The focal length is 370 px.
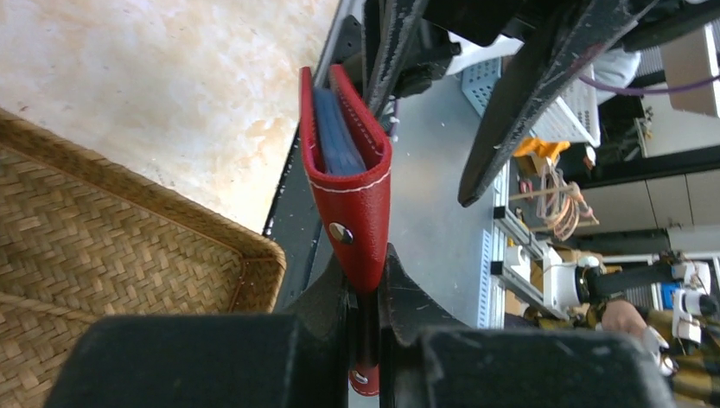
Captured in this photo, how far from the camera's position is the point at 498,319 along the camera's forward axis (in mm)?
759

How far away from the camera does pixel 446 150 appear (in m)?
0.681

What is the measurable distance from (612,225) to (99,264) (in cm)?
473.3

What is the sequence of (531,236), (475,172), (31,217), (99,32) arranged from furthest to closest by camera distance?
(531,236)
(99,32)
(31,217)
(475,172)

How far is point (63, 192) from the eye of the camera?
0.251 meters

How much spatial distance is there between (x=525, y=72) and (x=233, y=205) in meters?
0.283

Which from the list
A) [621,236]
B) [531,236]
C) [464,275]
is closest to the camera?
[464,275]

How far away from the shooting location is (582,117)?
814 millimetres

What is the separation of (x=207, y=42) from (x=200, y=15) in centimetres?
2.5

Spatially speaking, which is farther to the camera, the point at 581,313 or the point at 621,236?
the point at 621,236

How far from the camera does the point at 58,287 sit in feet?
0.796

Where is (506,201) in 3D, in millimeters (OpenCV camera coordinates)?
(329, -5, 831)

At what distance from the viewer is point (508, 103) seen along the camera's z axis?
0.132m

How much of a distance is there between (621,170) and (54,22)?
15.044 ft

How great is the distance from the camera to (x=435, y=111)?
2.201 ft

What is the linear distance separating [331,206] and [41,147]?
0.227 metres

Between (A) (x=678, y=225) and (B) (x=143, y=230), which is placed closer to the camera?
(B) (x=143, y=230)

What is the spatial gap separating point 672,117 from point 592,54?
517.1 cm

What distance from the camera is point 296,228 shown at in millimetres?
396

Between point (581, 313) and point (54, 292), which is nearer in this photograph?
point (54, 292)

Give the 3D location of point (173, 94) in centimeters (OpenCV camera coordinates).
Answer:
(-15.8, -9.3, 31.8)

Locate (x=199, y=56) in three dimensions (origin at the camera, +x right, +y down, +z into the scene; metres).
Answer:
(-0.146, -0.134, 0.341)

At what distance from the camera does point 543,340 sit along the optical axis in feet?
0.106
